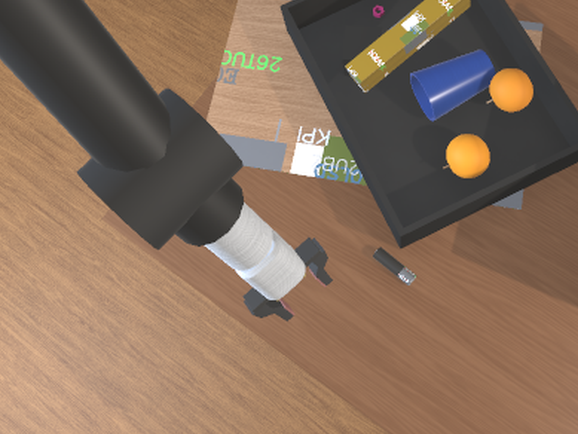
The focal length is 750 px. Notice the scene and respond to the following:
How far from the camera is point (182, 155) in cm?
57.0

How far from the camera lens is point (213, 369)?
1.692 meters

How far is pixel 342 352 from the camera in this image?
1.041 metres

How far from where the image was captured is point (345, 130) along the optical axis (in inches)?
41.14

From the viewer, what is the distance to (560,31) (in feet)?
3.670

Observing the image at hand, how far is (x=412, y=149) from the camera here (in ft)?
3.605

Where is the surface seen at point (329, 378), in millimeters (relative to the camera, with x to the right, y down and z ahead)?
(55, 219, 1034)

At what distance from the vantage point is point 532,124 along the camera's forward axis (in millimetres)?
1082

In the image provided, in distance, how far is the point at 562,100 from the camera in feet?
3.326

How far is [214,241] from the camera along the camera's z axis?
0.639 m
